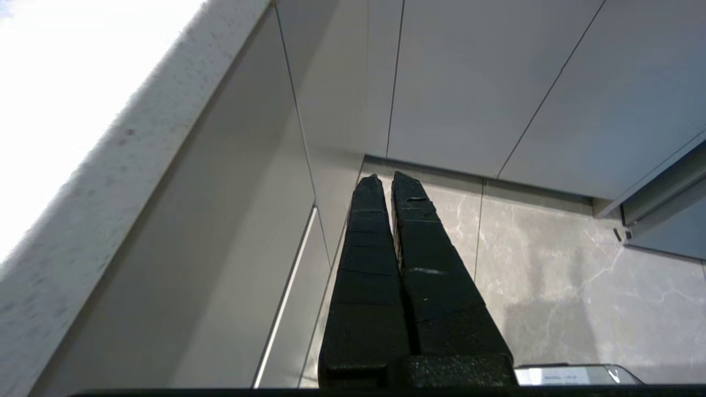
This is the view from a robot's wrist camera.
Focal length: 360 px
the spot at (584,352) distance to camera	0.869 m
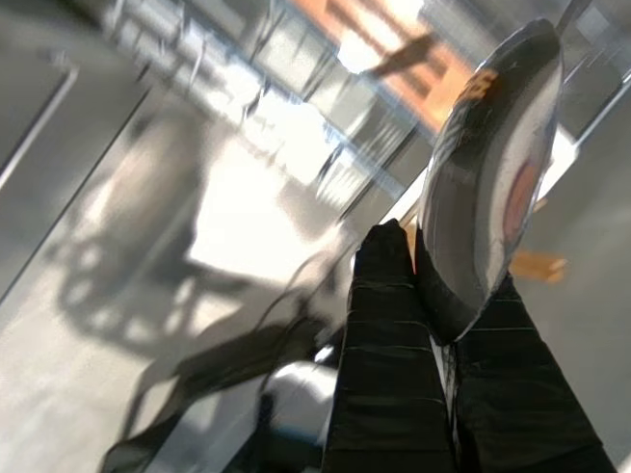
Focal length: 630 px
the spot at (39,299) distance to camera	1.034 m
